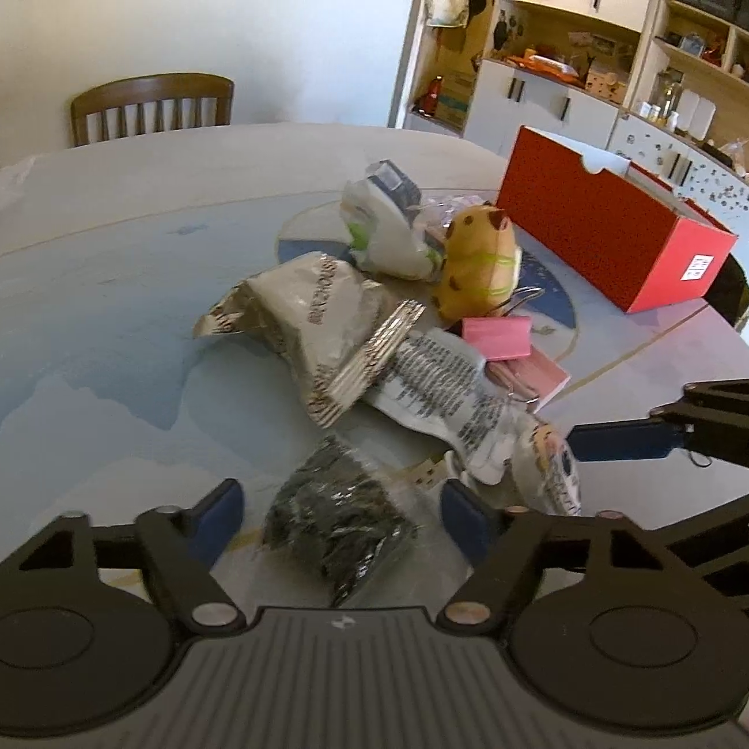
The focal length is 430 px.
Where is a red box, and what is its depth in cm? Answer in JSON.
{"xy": [649, 248], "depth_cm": 29.5}
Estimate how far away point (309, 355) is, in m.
0.187
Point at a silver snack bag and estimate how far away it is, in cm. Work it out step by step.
Location: (335, 323)
Opposite edges: (249, 277), (380, 371)
Apparent size = √((380 - 249)² + (371 - 277)²) = 161 px
Physical size ≈ 7.6 cm
Depth = focal length · physical size / apparent size = 430 · 7.6 / 161 = 20.3 cm
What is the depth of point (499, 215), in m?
0.225
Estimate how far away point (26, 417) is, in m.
0.171
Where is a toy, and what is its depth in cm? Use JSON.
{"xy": [479, 279], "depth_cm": 23.8}
